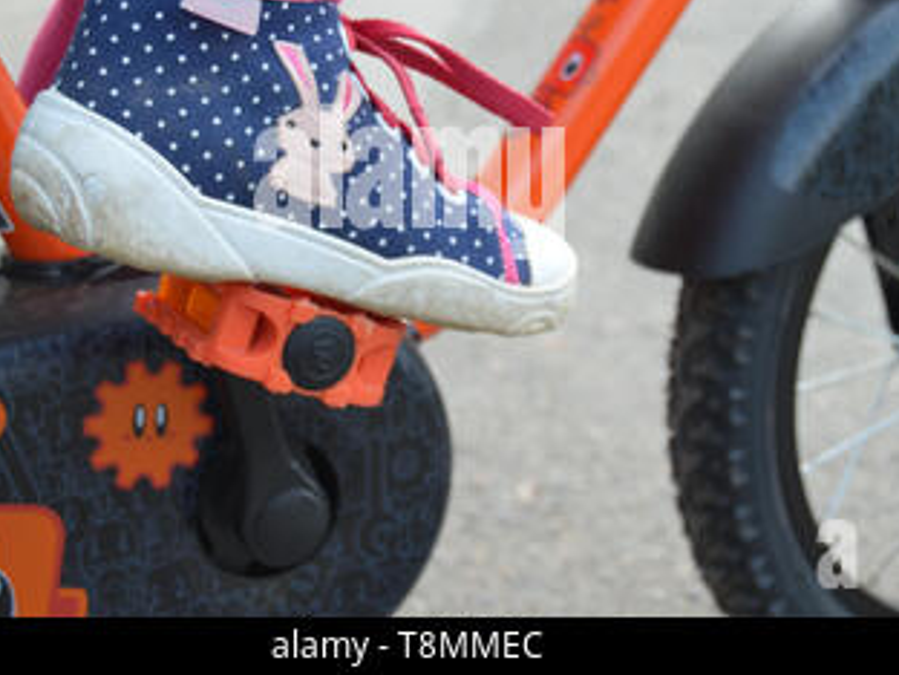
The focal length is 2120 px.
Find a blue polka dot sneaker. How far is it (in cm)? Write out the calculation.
Location: (278, 157)
Opposite edges: (59, 76), (571, 266)
Size in pixels = sqrt((571 - 59)**2 + (266 - 76)**2) = 546 px
Physical size ~ 16.8 cm
Depth = focal length * physical size / size in pixels = 2120 * 16.8 / 546 = 65.2 cm
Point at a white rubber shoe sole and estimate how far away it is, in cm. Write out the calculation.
Location: (243, 240)
Opposite edges: (12, 165), (560, 321)
Size in pixels = sqrt((560 - 12)**2 + (321 - 165)**2) = 570 px
Physical size ~ 17.3 cm
Depth = focal length * physical size / size in pixels = 2120 * 17.3 / 570 = 64.3 cm
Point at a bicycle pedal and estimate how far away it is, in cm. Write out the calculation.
Location: (278, 338)
Opposite edges: (136, 301), (390, 367)
Size in pixels = sqrt((390 - 136)**2 + (367 - 301)**2) = 262 px
Physical size ~ 8.5 cm
Depth = focal length * physical size / size in pixels = 2120 * 8.5 / 262 = 68.8 cm
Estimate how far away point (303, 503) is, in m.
0.762
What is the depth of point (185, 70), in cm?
64.5
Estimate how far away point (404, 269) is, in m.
0.681
